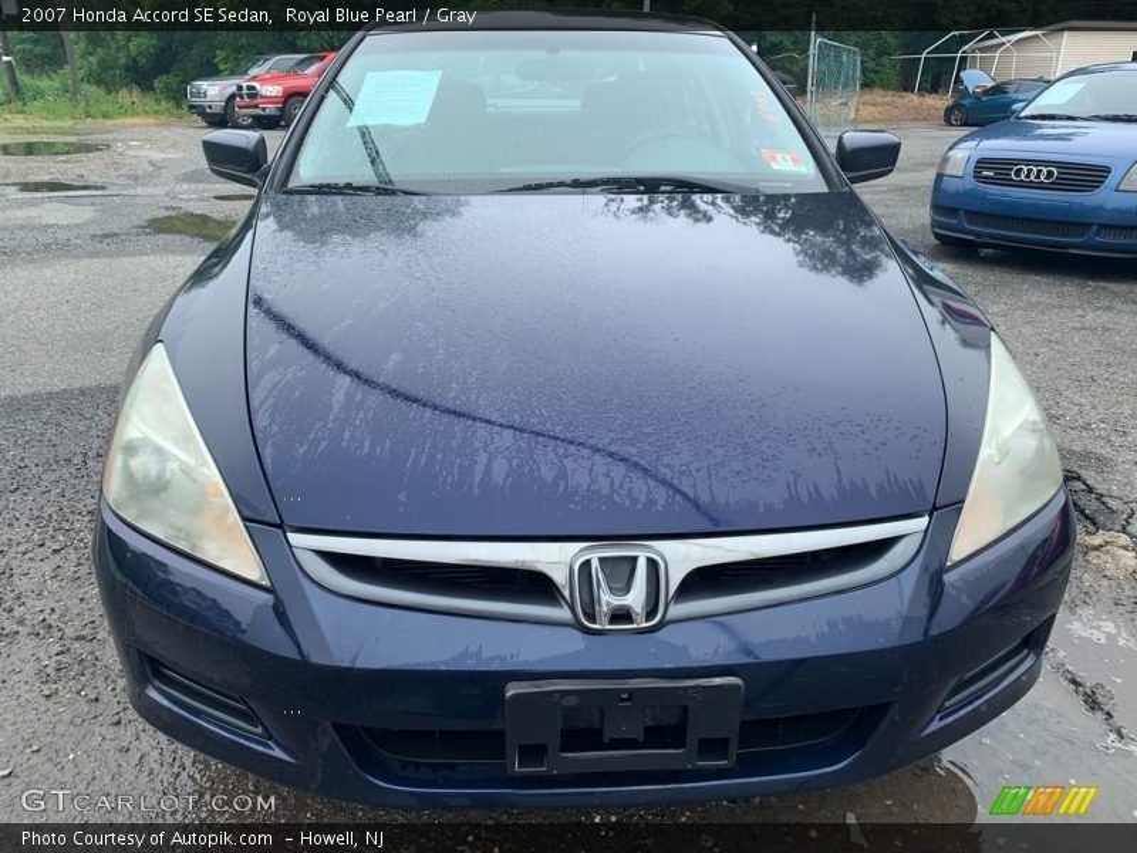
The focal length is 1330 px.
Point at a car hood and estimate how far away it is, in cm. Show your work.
Location: (587, 363)
Edge pixels: (246, 346), (940, 380)
Span in pixels = √((940 − 246)² + (380 − 346)²) = 695 px
Actual span ≈ 126.9 cm
Distance = focal length × actual span ÷ span in pixels = 1330 × 126.9 ÷ 695 = 242.8 cm
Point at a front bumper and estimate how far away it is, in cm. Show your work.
Location: (464, 667)
Edge pixels: (130, 681), (1039, 660)
Span in pixels = √((1039 − 130)² + (681 − 660)²) = 909 px
Actual span ≈ 149.0 cm
Distance = focal length × actual span ÷ span in pixels = 1330 × 149.0 ÷ 909 = 218.0 cm
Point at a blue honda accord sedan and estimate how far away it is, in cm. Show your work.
Location: (570, 447)
Edge pixels: (122, 404), (1060, 482)
Span in pixels = √((1060 − 122)² + (482 − 404)²) = 941 px
Actual span ≈ 161.7 cm
Distance = focal length × actual span ÷ span in pixels = 1330 × 161.7 ÷ 941 = 228.5 cm
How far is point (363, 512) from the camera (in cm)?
215.8
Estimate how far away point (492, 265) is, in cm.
279.7
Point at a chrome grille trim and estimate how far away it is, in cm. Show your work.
Location: (566, 550)
Edge pixels: (310, 573), (918, 545)
Span in pixels = √((918 − 310)² + (573 − 545)²) = 609 px
Actual span ≈ 97.4 cm
Distance = focal length × actual span ÷ span in pixels = 1330 × 97.4 ÷ 609 = 212.7 cm
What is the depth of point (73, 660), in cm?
300.2
